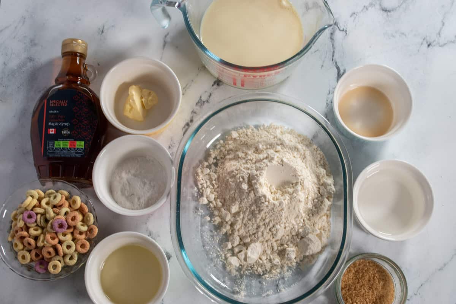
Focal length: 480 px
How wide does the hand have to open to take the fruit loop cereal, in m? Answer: 0.098
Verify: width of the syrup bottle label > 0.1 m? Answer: no
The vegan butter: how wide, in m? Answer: 0.042
